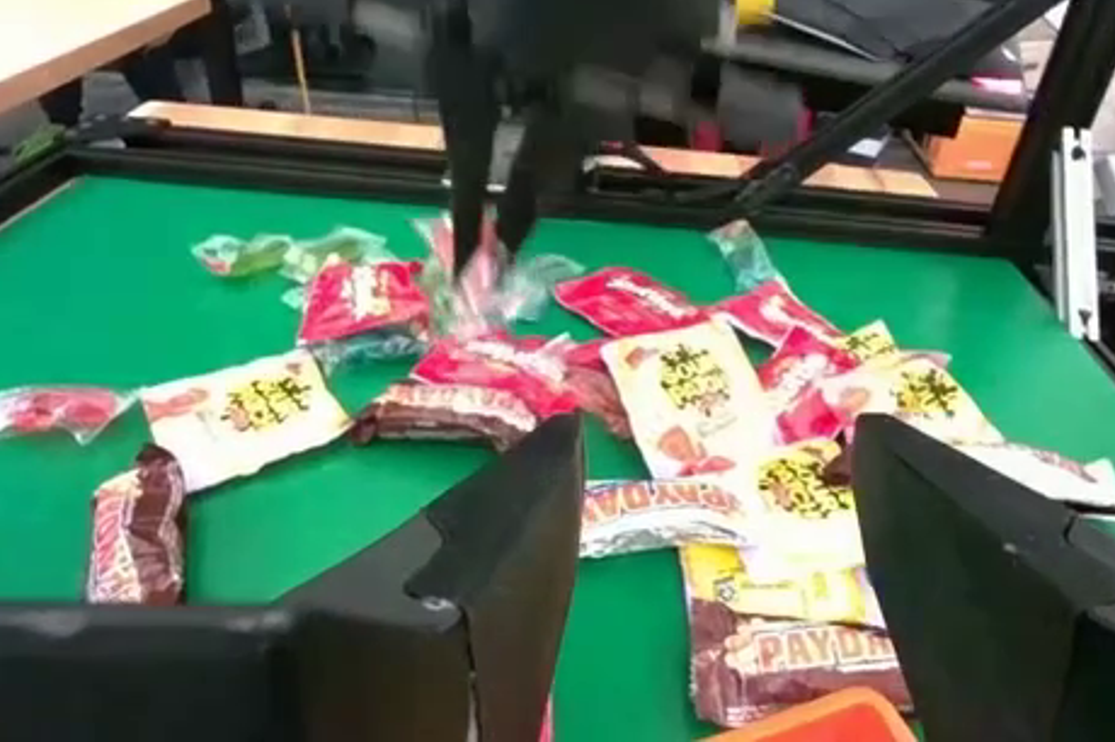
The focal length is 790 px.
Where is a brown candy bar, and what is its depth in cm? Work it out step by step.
Location: (141, 498)
Opposite edges: (96, 522), (183, 526)
Apparent span = sqrt((183 - 96)^2 + (526 - 522)^2) = 87 px
Real span: about 3.3 cm
Depth = focal length * real span / apparent span = 790 * 3.3 / 87 = 30.0 cm
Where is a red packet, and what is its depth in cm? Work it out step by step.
Location: (362, 297)
Opposite edges: (306, 301), (427, 301)
Apparent span = 427 - 306 = 121 px
Real span: about 7.0 cm
Depth = focal length * real span / apparent span = 790 * 7.0 / 121 = 45.7 cm
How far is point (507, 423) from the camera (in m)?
0.366
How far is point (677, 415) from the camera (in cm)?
38.4
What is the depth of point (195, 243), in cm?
51.8
